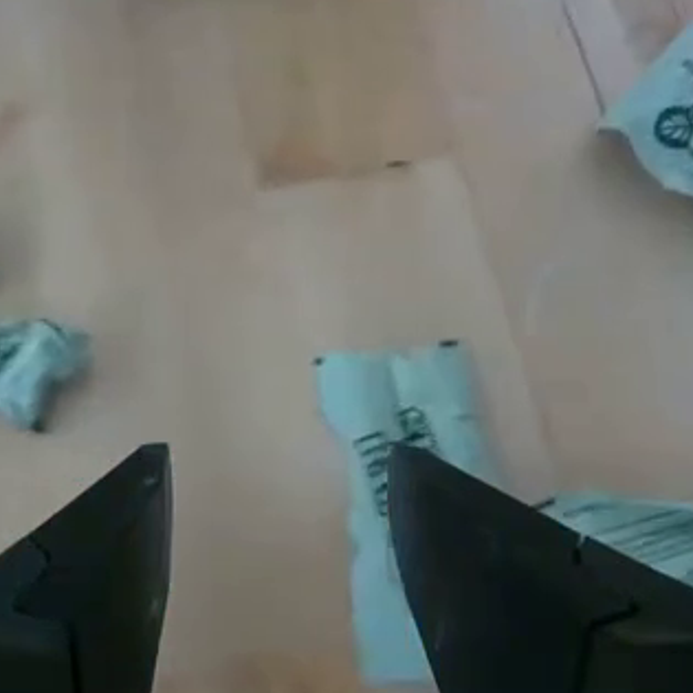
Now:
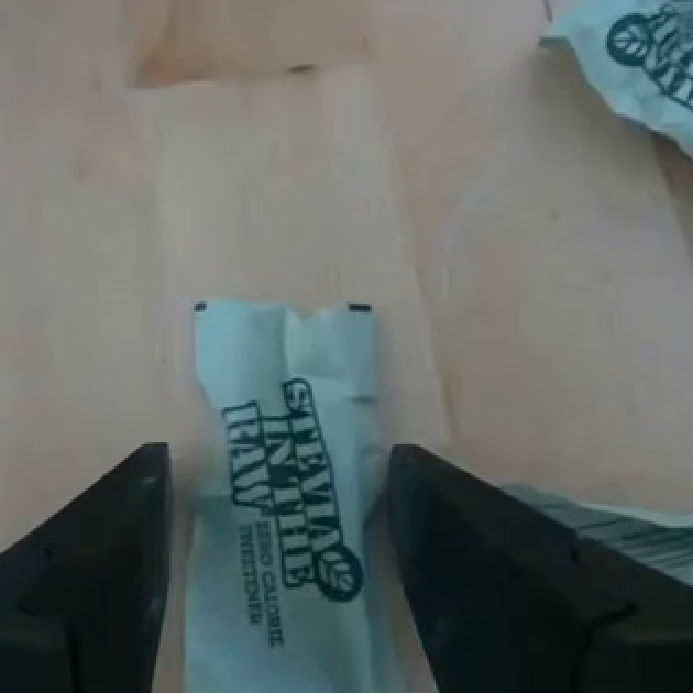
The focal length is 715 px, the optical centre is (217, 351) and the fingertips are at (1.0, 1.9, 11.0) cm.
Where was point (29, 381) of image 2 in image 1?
[198, 433]
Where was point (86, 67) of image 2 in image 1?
[221, 174]
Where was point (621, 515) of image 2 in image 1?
[671, 508]
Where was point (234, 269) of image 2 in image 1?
[356, 330]
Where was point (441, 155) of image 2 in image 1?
[519, 226]
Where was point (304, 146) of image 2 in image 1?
[404, 226]
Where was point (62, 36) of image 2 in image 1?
[199, 151]
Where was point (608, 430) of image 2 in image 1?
[678, 437]
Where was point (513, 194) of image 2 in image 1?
[584, 256]
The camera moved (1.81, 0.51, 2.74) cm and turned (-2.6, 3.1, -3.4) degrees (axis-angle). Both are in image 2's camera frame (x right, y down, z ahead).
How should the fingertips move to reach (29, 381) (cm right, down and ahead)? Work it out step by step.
In image 1: (198, 433)
Lens distortion: small
Without the rotation = (198, 433) rotated by (2.6, -3.1, 3.4) degrees = (155, 398)
Parallax in x = 155 - 29 = 126 px
Pixels from centre = 155 - 217 = -62 px
Depth = (focal length · move right - pixels from centre · move ahead) / parallax = (715 · 1.81 - (-62) · 2.74) / 126 = (1294.15 - (-169.88)) / 126 = 1464.03 / 126 = 11.6 cm
Right of the camera = (x - centre x) · depth / focal length = (29 - 217) · 11.6 / 715 = -3.1 cm
Down from the camera = (y - centre y) · depth / focal length = (381 - 351) · 11.6 / 715 = 0.5 cm
From the fingertips = (right, down, depth) - fingertips = (-3.1, 0.5, 11.6) - (1.0, 1.9, 11.0) = (-4.1, -1.4, 0.6) cm
If I closed now, would that point be between the fingertips? maybe
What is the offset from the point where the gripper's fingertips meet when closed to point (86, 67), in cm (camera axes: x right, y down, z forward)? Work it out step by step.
In image 1: (221, 174)
Lens distortion: small
Without the rotation = (221, 174) rotated by (2.6, -3.1, 3.4) degrees = (194, 138)
Parallax in x = 194 - 86 = 108 px
Pixels from centre = 194 - 217 = -23 px
Depth = (focal length · move right - pixels from centre · move ahead) / parallax = (715 · 1.81 - (-23) · 2.74) / 108 = (1294.15 - (-63.02)) / 108 = 1357.17 / 108 = 12.6 cm
Right of the camera = (x - centre x) · depth / focal length = (86 - 217) · 12.6 / 715 = -2.3 cm
Down from the camera = (y - centre y) · depth / focal length = (67 - 351) · 12.6 / 715 = -5.0 cm
From the fingertips = (right, down, depth) - fingertips = (-2.3, -5.0, 12.6) - (1.0, 1.9, 11.0) = (-3.3, -6.9, 1.6) cm
If I closed now, would that point be between the fingertips? no
